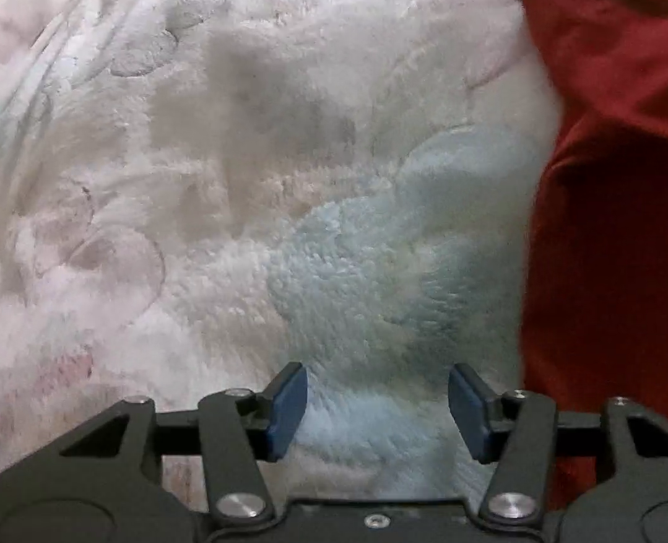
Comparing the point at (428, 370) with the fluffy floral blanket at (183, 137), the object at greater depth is the fluffy floral blanket at (183, 137).
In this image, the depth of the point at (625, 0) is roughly 19.0 centimeters.
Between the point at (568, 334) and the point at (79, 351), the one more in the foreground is the point at (568, 334).
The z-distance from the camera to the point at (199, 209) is 21.8 centimeters.
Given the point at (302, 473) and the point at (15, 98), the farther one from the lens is the point at (15, 98).
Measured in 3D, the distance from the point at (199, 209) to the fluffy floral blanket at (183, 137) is 6.0 centimeters.
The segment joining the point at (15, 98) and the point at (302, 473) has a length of 44.5 centimeters.
